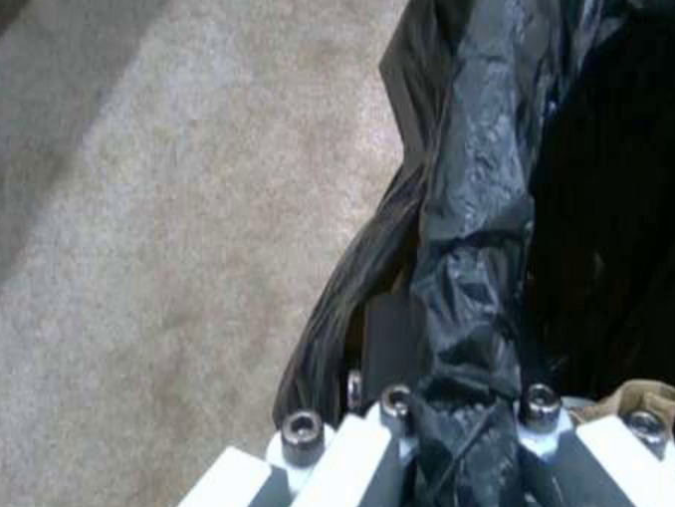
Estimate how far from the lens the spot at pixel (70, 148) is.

64.7 cm, roughly.

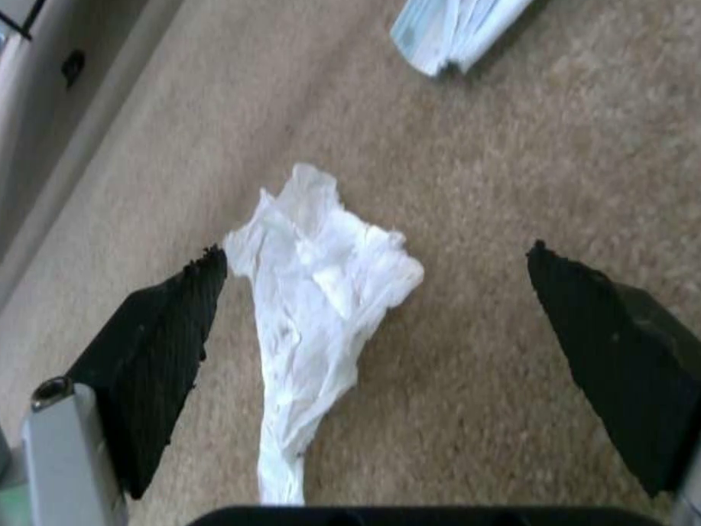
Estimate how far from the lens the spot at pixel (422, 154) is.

17.2 cm, roughly.

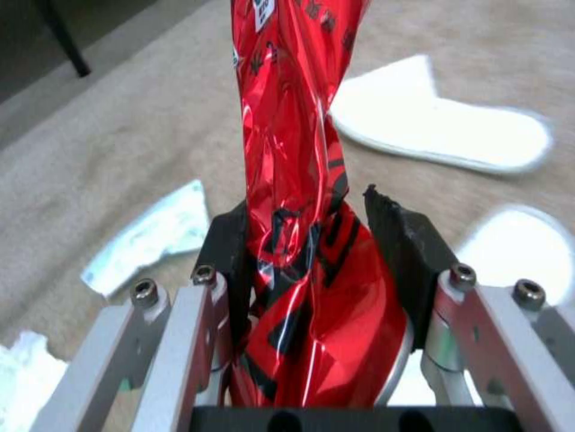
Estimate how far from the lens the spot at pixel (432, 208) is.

33.6 cm, roughly.

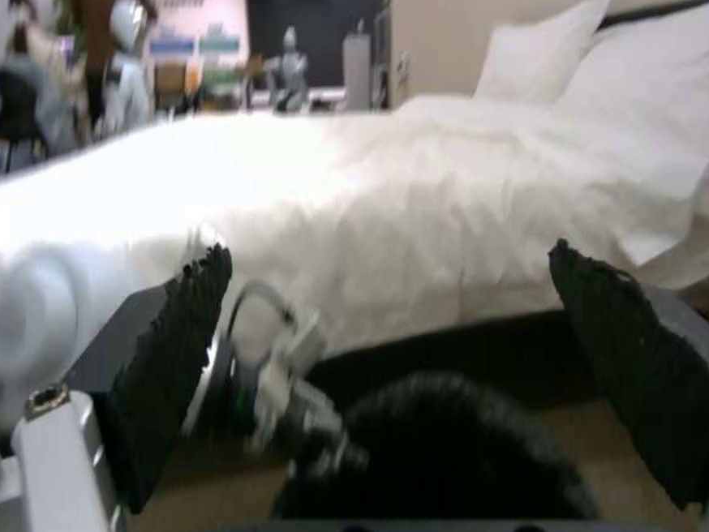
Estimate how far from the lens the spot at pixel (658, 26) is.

116.7 cm, roughly.

